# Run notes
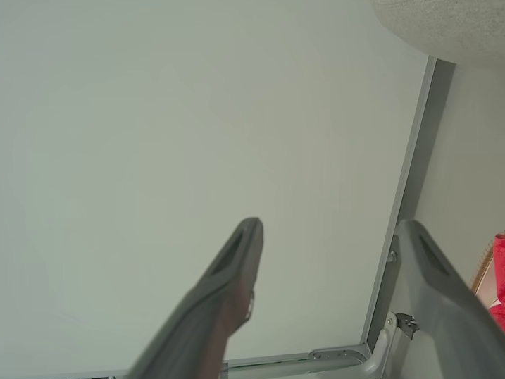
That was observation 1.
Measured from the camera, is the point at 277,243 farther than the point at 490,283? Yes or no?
yes

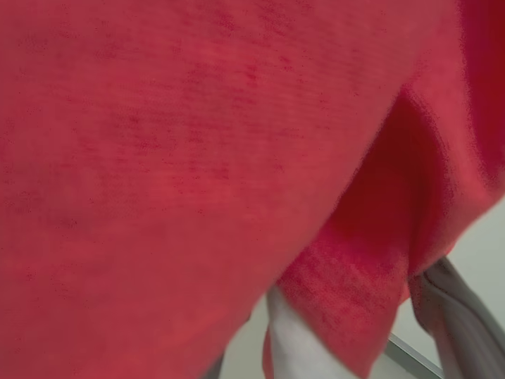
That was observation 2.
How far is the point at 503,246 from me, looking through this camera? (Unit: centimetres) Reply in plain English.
The distance between the camera and the point at 503,246 comes out to 52.5 cm.

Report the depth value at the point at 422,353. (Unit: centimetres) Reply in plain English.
The point at 422,353 appears at a camera distance of 63.2 cm.

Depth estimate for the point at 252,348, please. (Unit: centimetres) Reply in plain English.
The point at 252,348 lies at roughly 70.5 cm from the camera.

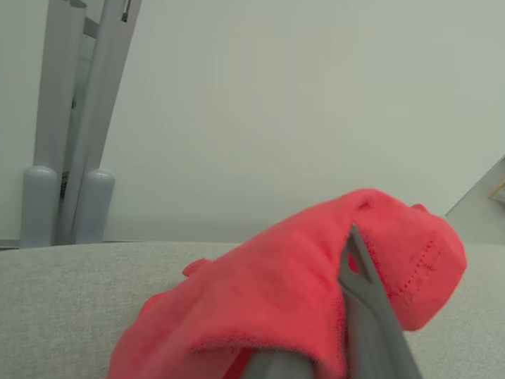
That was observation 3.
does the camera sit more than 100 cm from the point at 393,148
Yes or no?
no

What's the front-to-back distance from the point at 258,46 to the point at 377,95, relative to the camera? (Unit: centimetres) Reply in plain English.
The front-to-back separation from the point at 258,46 back to the point at 377,95 is 10.3 cm.

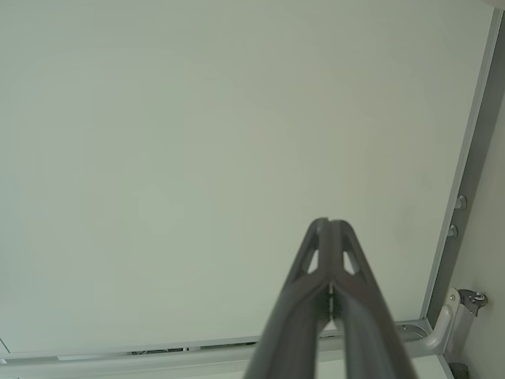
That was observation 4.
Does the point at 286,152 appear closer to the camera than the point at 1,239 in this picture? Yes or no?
yes

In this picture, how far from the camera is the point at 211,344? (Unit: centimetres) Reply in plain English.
The camera is separated from the point at 211,344 by 98.7 cm.

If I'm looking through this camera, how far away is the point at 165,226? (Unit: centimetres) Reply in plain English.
The distance between the lens and the point at 165,226 is 83.6 cm.

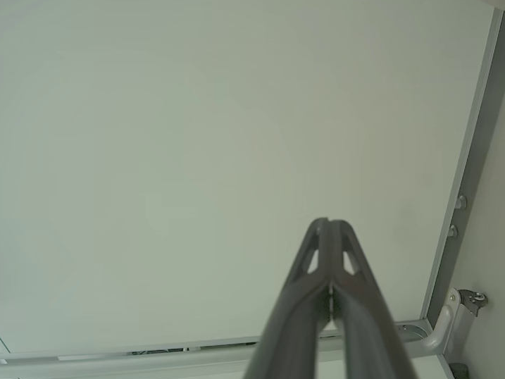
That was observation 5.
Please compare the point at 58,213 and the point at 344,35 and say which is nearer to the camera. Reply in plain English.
Of the point at 344,35 and the point at 58,213, the one nearer the lens is the point at 344,35.

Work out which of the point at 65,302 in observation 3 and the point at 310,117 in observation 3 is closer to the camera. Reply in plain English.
Looking at the point at 65,302 in observation 3 and the point at 310,117 in observation 3, the camera sits closer to the point at 65,302 in observation 3.

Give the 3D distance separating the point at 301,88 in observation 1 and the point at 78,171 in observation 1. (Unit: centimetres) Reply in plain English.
Straight-line distance, the point at 301,88 in observation 1 to the point at 78,171 in observation 1: 47.1 cm.

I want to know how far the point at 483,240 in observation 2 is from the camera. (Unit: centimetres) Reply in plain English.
The depth at the point at 483,240 in observation 2 is 54.5 cm.

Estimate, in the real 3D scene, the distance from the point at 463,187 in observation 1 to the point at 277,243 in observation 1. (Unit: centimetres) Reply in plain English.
distance from the point at 463,187 in observation 1 to the point at 277,243 in observation 1 is roughly 44.9 cm

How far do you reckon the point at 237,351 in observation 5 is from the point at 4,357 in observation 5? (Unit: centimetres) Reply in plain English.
The Euclidean distance from the point at 237,351 in observation 5 to the point at 4,357 in observation 5 measures 61.9 cm.

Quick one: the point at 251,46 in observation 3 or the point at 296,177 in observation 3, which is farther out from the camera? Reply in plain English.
When the point at 296,177 in observation 3 and the point at 251,46 in observation 3 are compared by camera distance, the farther is the point at 296,177 in observation 3.

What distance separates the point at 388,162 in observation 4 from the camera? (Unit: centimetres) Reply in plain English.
The range from the camera to the point at 388,162 in observation 4 is 73.3 cm.

